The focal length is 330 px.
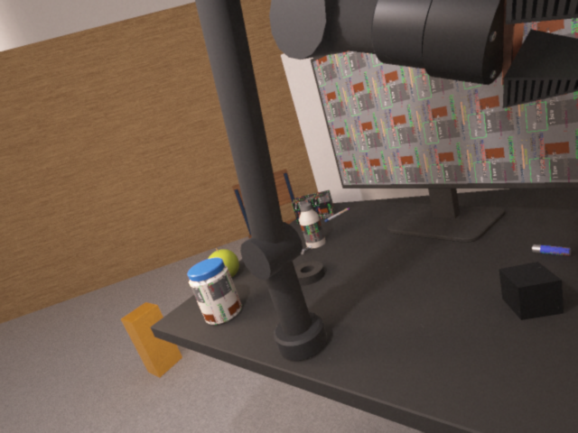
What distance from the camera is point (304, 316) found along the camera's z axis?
1.639ft

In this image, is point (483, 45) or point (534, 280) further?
point (534, 280)

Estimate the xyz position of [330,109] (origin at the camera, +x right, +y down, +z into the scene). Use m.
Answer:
(0.117, -0.297, 0.917)

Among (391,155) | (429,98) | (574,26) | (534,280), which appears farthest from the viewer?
(391,155)

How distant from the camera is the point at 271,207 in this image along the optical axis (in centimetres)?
43.5

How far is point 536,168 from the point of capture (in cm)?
59.8

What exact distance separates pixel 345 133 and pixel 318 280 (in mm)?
433

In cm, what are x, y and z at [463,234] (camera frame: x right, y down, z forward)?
(36.5, 3.9, 69.0)

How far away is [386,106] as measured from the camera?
78.0cm

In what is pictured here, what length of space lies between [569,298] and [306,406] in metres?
1.286

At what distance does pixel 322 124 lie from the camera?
1.168 meters

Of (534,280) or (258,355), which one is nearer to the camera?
(534,280)

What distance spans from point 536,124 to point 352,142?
421 millimetres

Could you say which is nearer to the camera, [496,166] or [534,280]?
[534,280]

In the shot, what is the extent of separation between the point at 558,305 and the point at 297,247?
35.3cm

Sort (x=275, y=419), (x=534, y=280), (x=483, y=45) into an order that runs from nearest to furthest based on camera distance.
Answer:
(x=483, y=45), (x=534, y=280), (x=275, y=419)

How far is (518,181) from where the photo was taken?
62.9 cm

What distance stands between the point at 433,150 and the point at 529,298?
39.4 centimetres

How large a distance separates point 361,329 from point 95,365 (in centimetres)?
243.2

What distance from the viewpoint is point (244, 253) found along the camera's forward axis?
1.558ft

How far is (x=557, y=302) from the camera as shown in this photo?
1.423 feet

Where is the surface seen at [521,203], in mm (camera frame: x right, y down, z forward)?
(543, -31, 770)

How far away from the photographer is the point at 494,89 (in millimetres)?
598
